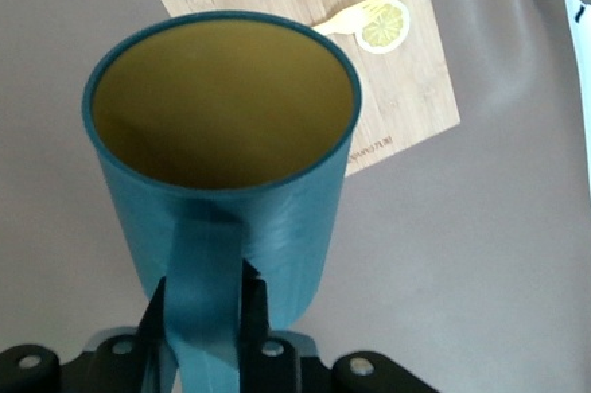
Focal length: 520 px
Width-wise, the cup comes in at 0.07 m.
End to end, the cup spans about 0.11 m.
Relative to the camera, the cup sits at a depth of 0.21 m.
